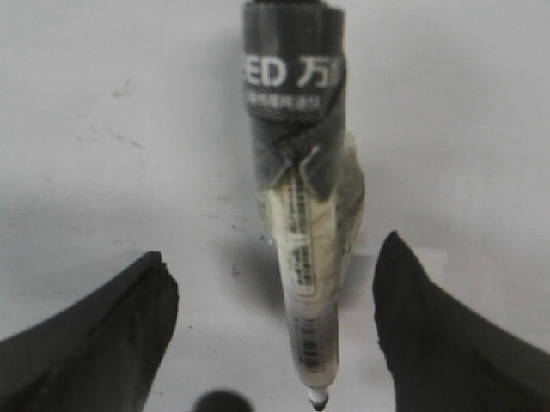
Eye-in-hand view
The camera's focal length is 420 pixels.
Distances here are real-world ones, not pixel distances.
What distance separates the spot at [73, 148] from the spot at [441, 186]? Estimated: 10 centimetres.
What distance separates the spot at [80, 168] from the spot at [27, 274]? Estimated: 5 centimetres.
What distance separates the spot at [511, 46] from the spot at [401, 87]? Estimated: 3 centimetres.
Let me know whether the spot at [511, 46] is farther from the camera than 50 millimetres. yes
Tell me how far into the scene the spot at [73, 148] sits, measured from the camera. Roughly 11 centimetres from the viewpoint.
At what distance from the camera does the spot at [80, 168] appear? About 12 centimetres.
